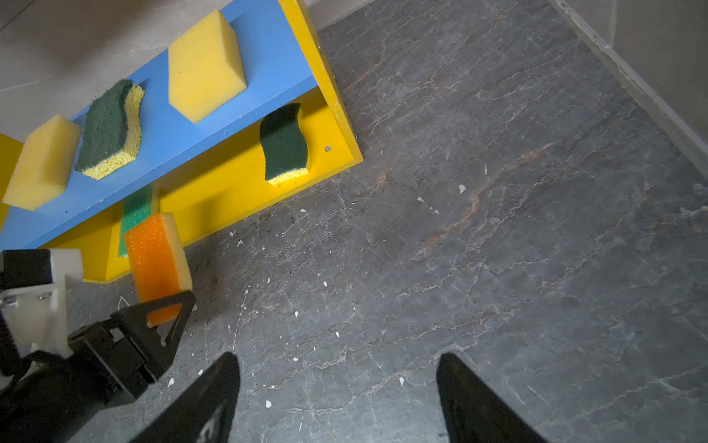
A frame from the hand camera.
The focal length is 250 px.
> Suppose the yellow sponge at 207,79 gets bumped rightward in the photo. Does that move it toward the centre?
yes
> To place a caption next to the yellow sponge at 207,79 outside the gap between the yellow sponge at 207,79 and the gripper, should it sit to the left or right of the yellow sponge at 207,79?
left
